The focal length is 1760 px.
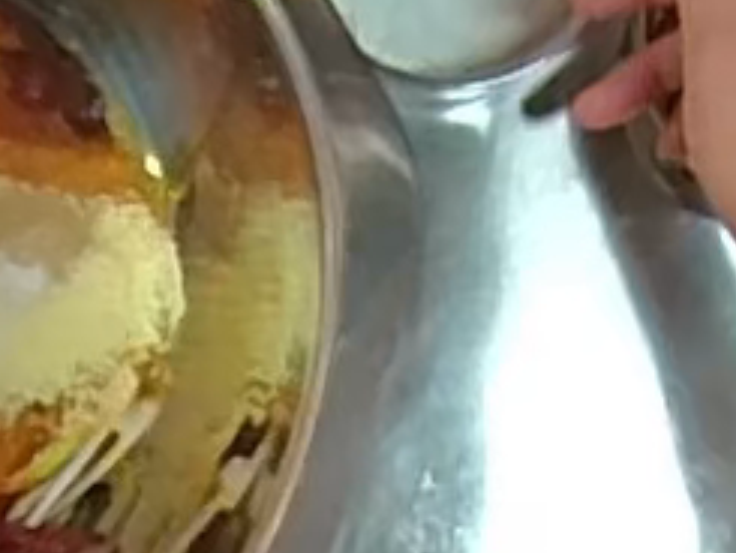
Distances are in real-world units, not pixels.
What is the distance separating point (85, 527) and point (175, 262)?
8.4 cm

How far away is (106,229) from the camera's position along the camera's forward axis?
1.755 feet

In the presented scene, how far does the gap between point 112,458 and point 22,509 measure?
30 mm

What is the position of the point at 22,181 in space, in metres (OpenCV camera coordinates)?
(-0.106, -0.029, 0.544)

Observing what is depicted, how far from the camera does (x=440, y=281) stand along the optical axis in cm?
68.3

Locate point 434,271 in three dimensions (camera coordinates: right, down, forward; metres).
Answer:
(0.026, -0.002, 0.686)

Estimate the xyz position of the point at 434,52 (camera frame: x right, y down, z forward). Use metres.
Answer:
(0.025, -0.084, 0.667)

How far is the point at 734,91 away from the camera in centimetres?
51.7

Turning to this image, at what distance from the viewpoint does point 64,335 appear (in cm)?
52.7

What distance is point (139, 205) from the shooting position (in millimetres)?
548

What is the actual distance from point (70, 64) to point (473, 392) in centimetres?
22.1

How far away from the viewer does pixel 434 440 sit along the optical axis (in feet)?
2.244

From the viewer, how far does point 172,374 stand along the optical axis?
525 millimetres

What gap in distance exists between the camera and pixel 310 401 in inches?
17.85

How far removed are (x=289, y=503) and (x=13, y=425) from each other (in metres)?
0.117

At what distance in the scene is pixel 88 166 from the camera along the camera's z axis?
54.9 cm
